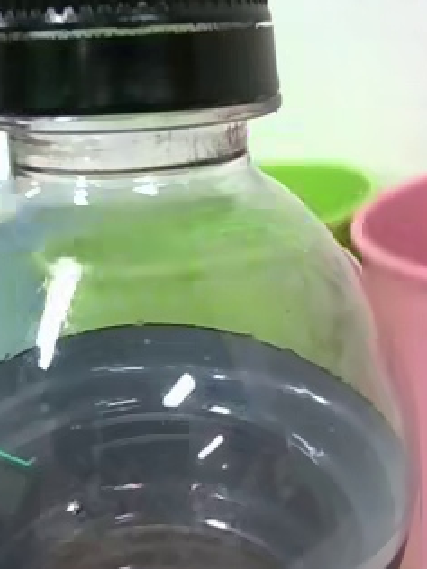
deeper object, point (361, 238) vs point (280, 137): point (280, 137)
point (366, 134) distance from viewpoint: 39 cm
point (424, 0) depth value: 35 cm
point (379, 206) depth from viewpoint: 30 cm
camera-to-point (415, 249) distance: 31 cm
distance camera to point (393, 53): 36 cm
